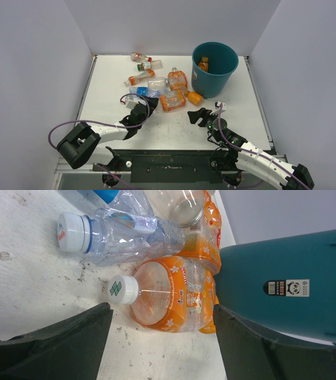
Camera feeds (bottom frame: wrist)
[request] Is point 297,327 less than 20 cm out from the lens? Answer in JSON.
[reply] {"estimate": false}
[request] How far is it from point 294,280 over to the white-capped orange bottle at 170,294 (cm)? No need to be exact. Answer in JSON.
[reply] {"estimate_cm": 25}
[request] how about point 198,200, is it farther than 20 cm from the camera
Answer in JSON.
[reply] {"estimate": true}
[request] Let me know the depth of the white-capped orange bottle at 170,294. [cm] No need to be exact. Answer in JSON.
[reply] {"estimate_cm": 19}
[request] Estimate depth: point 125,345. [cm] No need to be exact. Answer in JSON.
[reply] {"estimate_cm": 23}
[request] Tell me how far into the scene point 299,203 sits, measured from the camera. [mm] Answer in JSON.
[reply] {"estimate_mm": 512}
